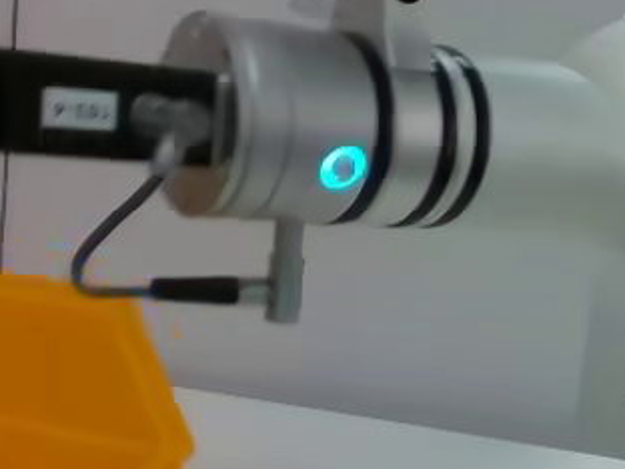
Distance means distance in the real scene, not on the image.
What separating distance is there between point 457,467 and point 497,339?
0.123 m

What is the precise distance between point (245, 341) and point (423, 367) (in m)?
0.121

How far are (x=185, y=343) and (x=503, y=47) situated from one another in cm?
29.1

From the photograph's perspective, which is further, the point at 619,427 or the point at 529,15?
the point at 619,427

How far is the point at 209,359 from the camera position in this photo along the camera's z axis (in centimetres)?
83.4

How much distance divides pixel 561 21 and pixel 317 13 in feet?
0.514

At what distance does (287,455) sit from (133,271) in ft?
0.668

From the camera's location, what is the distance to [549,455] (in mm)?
735

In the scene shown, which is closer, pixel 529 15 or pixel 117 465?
pixel 117 465

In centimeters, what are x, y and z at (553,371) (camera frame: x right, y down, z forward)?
(15.9, 9.1, 79.4)

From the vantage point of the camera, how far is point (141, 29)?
813 millimetres

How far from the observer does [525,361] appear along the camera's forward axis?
2.611ft

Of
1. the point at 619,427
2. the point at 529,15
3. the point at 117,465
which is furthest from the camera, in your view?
the point at 619,427

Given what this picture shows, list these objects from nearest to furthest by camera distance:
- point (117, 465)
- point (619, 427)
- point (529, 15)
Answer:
1. point (117, 465)
2. point (529, 15)
3. point (619, 427)

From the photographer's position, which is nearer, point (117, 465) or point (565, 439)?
point (117, 465)

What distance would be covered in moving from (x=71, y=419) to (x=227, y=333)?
322mm

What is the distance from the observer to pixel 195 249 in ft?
2.709

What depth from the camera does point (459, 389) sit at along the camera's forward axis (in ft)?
2.644

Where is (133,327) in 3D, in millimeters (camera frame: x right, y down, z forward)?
(-72, 38, 502)

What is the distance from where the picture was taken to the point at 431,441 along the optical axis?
743mm

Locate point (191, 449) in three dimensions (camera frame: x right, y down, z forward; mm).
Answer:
(-49, 87, 498)

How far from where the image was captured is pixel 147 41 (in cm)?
81.3

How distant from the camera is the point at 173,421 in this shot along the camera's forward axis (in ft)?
1.646
